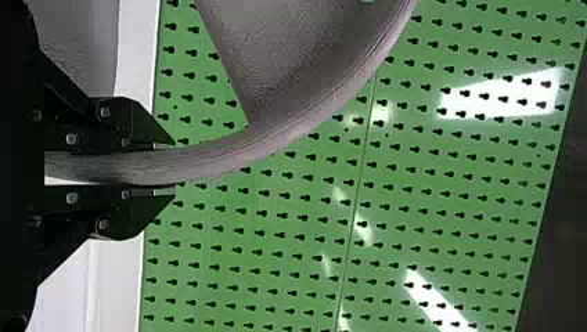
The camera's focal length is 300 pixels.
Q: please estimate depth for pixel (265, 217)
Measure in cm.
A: Roughly 70.7 centimeters from the viewpoint.
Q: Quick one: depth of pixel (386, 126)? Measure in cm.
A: Approximately 69.3 centimeters.
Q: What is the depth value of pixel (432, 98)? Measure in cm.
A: Looks like 64.1 centimeters.
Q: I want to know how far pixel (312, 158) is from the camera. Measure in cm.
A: Somewhere near 70.5 centimeters.
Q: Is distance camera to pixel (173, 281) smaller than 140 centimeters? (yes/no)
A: Yes
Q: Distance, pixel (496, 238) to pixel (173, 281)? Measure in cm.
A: Around 78.3 centimeters.
